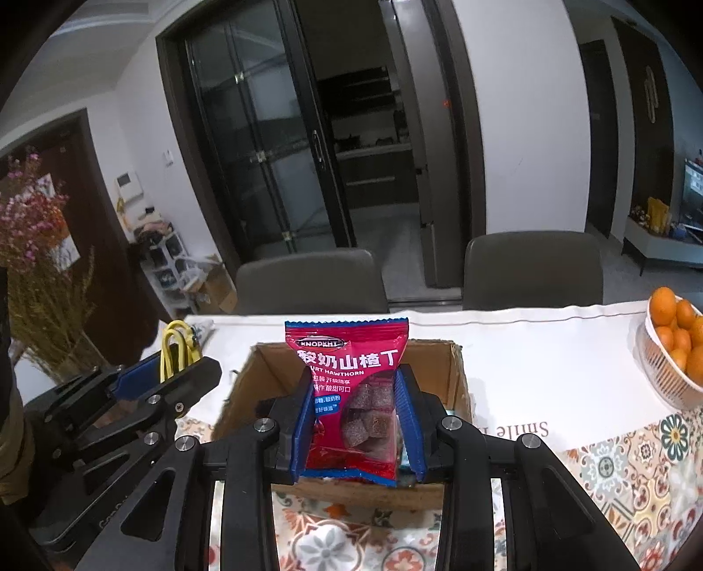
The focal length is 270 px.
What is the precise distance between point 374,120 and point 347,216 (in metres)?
2.244

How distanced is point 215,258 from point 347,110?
96.52 inches

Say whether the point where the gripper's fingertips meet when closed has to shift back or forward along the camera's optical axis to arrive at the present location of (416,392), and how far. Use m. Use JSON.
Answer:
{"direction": "back", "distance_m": 0.033}

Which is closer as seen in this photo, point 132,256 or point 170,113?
point 170,113

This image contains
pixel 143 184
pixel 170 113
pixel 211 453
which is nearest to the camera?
pixel 211 453

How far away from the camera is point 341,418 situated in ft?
0.347

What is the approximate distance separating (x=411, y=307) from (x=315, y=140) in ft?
3.638

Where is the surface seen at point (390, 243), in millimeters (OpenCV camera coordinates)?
(317, -527, 2389)

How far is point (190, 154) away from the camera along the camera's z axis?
3.834ft

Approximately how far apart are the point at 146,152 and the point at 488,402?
6.816ft

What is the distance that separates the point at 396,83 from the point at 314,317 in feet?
10.208

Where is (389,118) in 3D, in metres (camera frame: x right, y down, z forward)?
(0.413, -2.244, 2.731)

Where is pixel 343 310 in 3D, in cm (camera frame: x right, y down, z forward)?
(-2.6, 1.8, 58.2)

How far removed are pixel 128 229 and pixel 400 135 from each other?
9.827ft

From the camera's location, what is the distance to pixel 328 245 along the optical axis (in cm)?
156.6

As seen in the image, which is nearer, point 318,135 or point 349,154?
point 318,135

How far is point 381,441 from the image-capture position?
0.105 m

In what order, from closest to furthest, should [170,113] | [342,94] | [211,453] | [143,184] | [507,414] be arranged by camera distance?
[211,453], [507,414], [170,113], [143,184], [342,94]

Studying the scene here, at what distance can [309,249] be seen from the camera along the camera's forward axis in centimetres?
160.2

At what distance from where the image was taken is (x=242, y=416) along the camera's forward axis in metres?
0.260

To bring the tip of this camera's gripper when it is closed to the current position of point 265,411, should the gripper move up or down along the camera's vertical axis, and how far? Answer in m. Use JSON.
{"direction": "down", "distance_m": 0.071}

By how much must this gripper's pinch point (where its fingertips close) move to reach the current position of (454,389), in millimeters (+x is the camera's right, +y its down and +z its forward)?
(104, 56, 137)

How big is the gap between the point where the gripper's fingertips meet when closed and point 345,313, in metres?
0.454

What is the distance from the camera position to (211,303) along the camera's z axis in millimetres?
1607

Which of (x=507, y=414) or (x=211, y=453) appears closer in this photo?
(x=211, y=453)

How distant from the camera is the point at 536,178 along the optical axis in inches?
36.79

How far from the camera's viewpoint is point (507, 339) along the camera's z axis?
1.367 ft
